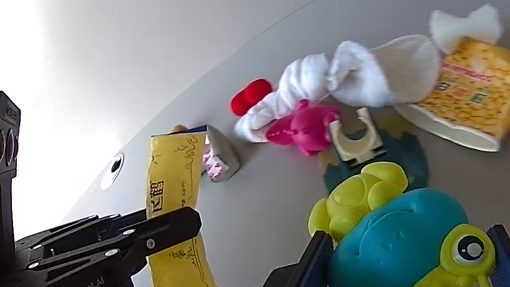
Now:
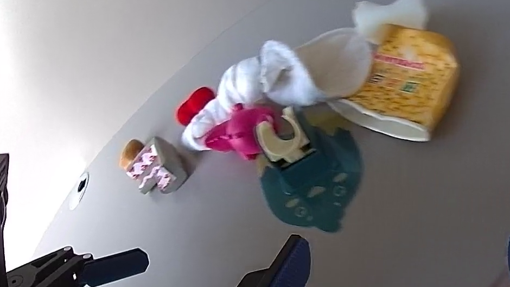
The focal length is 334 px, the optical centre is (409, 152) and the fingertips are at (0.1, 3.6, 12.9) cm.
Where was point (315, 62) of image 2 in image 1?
[387, 66]
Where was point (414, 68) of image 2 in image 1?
[482, 80]
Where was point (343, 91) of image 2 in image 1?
[411, 96]
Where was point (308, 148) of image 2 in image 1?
[379, 150]
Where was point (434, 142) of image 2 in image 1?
[502, 154]
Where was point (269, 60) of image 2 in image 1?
[342, 60]
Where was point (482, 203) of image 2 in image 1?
out of view
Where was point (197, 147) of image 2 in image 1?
[254, 138]
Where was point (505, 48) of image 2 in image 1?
out of view
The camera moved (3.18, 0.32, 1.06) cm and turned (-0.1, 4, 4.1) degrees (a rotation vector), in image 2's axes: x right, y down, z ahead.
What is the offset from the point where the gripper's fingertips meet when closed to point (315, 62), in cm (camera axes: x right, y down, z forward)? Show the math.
Match in image 1: (387, 66)
Lens distortion: too large to triangulate
Depth ≈ 23.9 cm
Right of the camera ≈ -7.1 cm
Down from the camera ≈ -6.8 cm
From the fingertips = (right, down, depth) − fingertips = (-7.1, -6.8, 23.9) − (0.1, 3.6, 12.9) = (-7.2, -10.4, 11.0) cm
Would closing now pinch that exact spot? no
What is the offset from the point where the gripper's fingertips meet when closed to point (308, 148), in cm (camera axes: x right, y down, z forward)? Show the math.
Match in image 1: (379, 150)
Lens distortion: too large to triangulate
Depth ≈ 22.0 cm
Right of the camera ≈ -6.8 cm
Down from the camera ≈ -0.3 cm
From the fingertips = (right, down, depth) − fingertips = (-6.8, -0.3, 22.0) − (0.1, 3.6, 12.9) = (-6.9, -3.9, 9.1) cm
Would closing now pinch that exact spot? no
